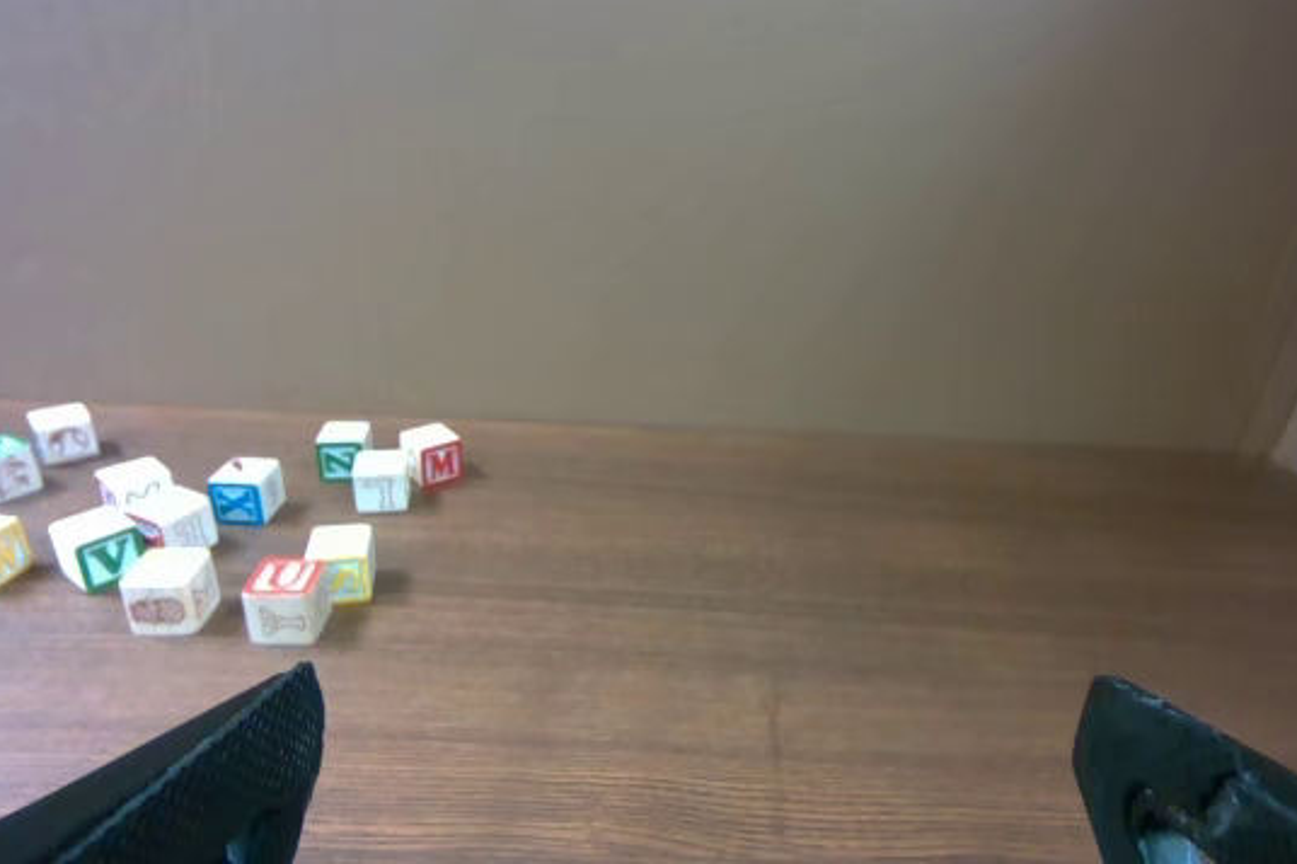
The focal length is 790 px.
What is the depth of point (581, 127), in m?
0.552
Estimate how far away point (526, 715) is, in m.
0.349
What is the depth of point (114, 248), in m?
0.567
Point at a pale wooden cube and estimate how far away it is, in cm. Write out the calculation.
Location: (170, 596)
Edge pixels: (169, 548), (169, 635)
Apparent size = 635 − 548 = 87 px
Actual size ≈ 4.2 cm
Distance = focal length × actual size ÷ apparent size = 790 × 4.2 ÷ 87 = 38.1 cm
